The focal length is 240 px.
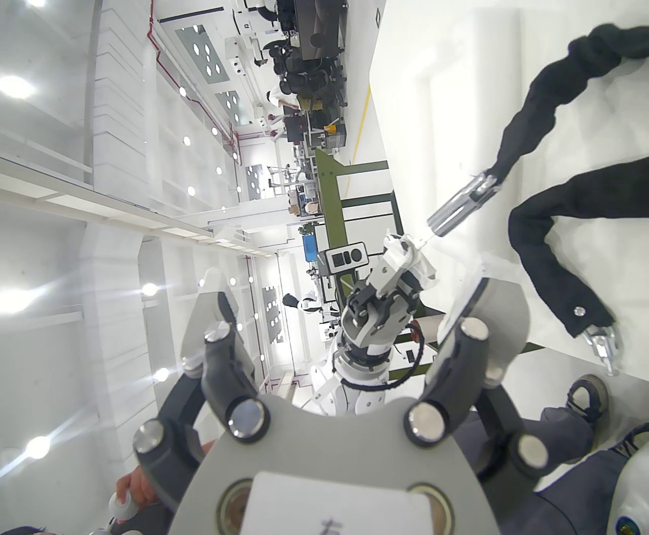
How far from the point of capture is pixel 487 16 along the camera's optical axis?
0.194m

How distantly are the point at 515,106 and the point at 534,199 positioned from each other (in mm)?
90

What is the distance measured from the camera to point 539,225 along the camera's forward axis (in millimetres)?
221

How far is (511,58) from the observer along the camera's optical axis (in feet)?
0.672

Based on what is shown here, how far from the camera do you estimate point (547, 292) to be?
216 millimetres

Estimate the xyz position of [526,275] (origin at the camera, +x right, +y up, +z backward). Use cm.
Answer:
(20.2, -2.1, -25.4)

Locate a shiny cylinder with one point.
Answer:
[456,208]

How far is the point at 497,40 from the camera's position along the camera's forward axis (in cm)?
20.0

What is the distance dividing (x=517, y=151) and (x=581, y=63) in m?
0.064

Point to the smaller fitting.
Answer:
(603, 345)

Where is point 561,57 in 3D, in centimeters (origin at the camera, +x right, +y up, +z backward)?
(17.4, 15.4, -17.3)

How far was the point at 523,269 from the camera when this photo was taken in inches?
10.08

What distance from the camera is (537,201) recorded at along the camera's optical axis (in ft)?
0.691

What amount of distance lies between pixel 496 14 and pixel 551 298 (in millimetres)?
253

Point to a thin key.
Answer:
(427, 242)

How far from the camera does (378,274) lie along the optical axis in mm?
247

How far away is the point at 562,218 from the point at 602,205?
43 mm
